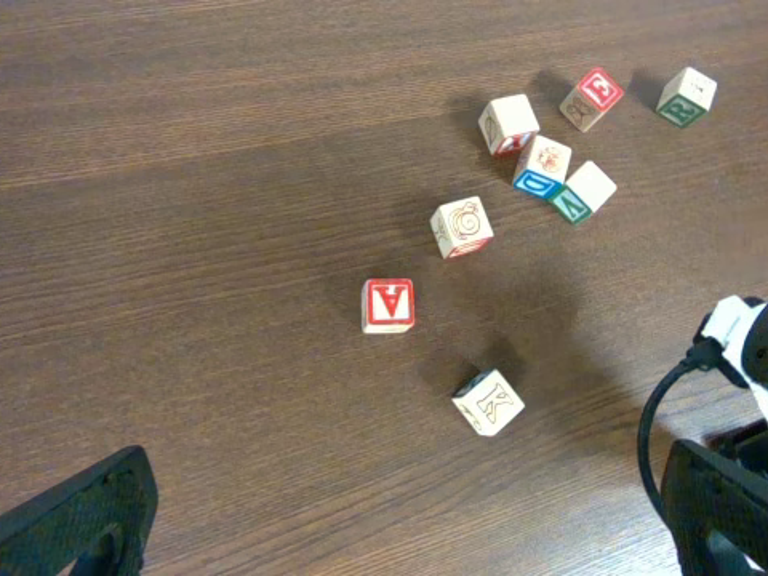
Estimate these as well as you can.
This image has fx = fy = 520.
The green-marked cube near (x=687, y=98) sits 0.439m from the gripper's fingertips.
